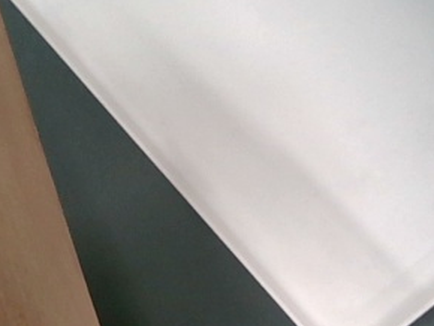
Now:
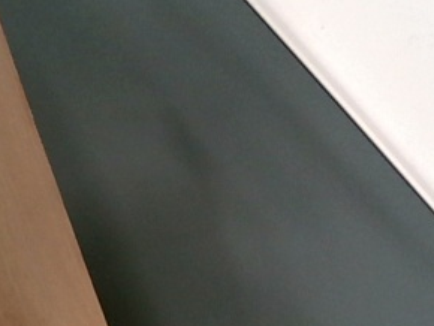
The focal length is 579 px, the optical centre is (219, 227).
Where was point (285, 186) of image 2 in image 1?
[140, 259]
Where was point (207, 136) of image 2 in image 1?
[75, 216]
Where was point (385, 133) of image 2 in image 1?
[218, 213]
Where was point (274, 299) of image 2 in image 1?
out of view
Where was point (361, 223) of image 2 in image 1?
[204, 292]
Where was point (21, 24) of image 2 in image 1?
out of view
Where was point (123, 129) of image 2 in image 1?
hidden
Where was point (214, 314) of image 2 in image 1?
out of view
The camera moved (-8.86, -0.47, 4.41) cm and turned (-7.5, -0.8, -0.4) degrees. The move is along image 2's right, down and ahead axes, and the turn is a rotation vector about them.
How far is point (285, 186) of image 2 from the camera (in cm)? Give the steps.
Match in image 1: (140, 259)
Lens distortion: small
With the camera's turn undone = (140, 259) rotated by (7.5, 0.8, 0.4) degrees = (148, 183)
Shift in x = 148 - 285 = -137 px
Pixels from centre = 148 - 219 = -71 px
Depth = (focal length * move right - pixels from centre * move ahead) / shift = (579 * (-8.86) - (-71) * 4.41) / (-137) = (-5129.94 - (-313.11)) / (-137) = -4816.83 / (-137) = 35.2 cm
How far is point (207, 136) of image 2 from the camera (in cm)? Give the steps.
Match in image 1: (75, 216)
Lens distortion: small
With the camera's turn undone = (75, 216) rotated by (7.5, 0.8, 0.4) degrees = (82, 139)
Shift in x = 82 - 207 = -125 px
Pixels from centre = 82 - 219 = -137 px
Depth = (focal length * move right - pixels from centre * move ahead) / shift = (579 * (-8.86) - (-137) * 4.41) / (-125) = (-5129.94 - (-604.17)) / (-125) = -4525.77 / (-125) = 36.2 cm
